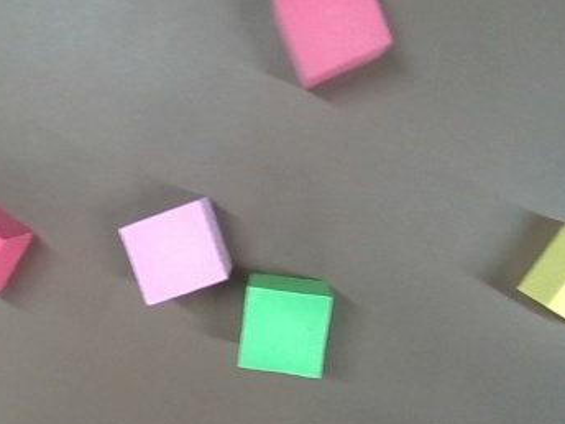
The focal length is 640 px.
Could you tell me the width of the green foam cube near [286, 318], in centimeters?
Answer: 6.0 cm
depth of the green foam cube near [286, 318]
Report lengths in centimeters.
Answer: 45.8 cm
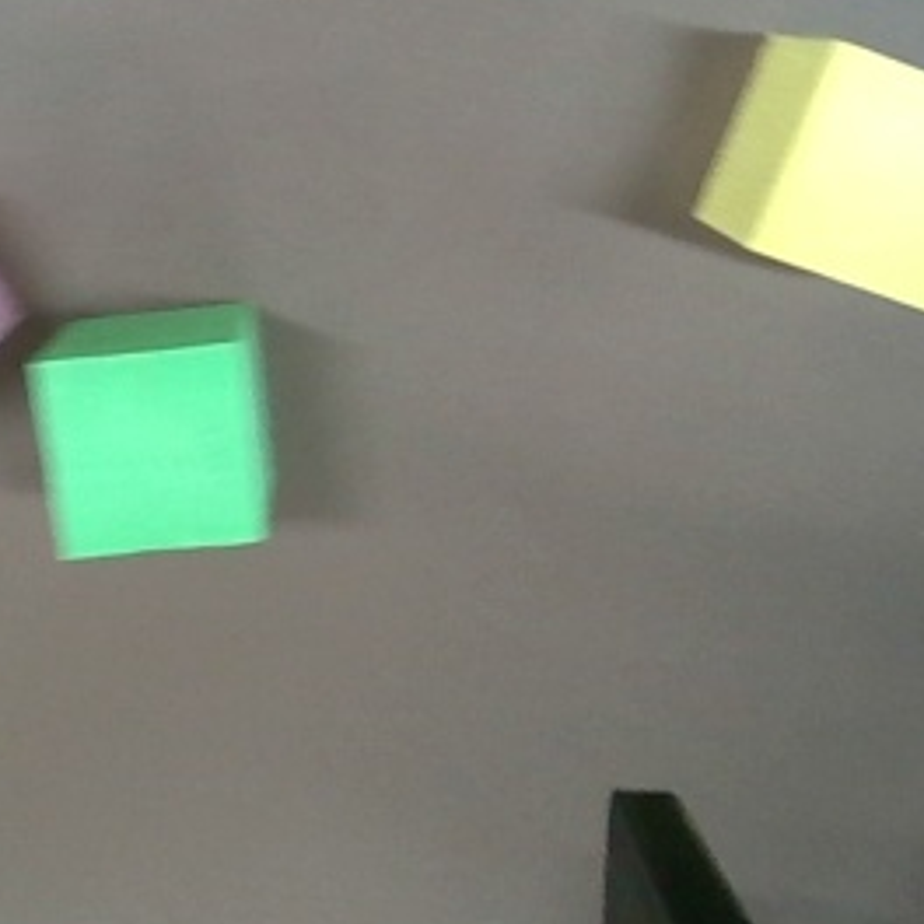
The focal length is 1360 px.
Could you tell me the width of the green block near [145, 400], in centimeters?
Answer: 6.6 cm
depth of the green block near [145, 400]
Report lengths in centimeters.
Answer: 39.2 cm
